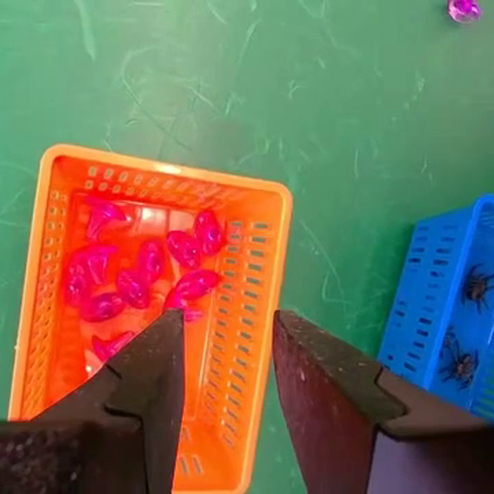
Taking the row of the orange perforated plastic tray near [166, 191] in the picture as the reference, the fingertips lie below it.
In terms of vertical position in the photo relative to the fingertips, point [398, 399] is further down.
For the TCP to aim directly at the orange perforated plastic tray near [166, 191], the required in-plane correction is 2.2 centimeters left and 0.8 centimeters up.
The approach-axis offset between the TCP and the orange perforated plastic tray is 11.8 centimeters.
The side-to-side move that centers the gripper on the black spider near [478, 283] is 18.8 centimeters right.
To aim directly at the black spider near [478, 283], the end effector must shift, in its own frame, down.
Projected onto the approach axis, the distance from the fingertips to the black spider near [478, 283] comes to 18.3 centimeters.
